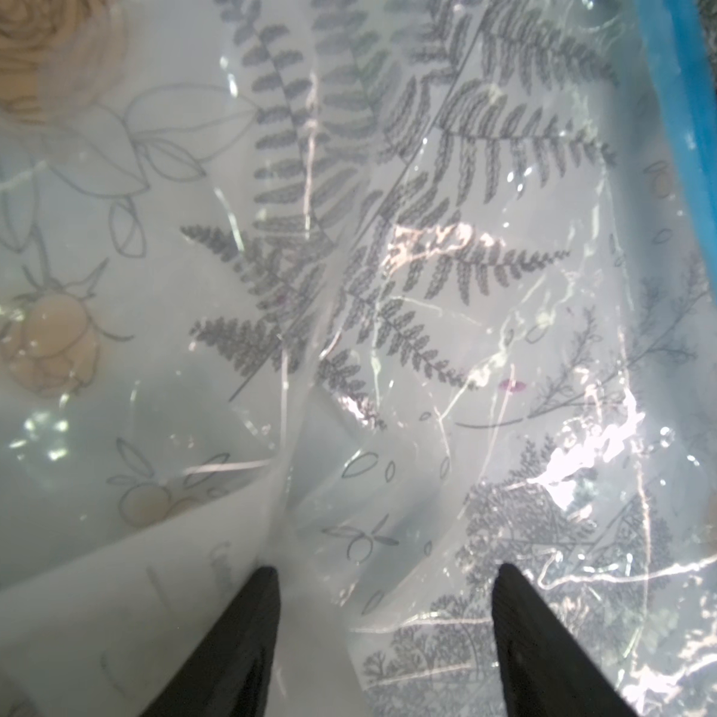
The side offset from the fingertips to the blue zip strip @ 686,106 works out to 3.6 inches right.
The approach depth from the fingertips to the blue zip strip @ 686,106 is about 3.0 inches.
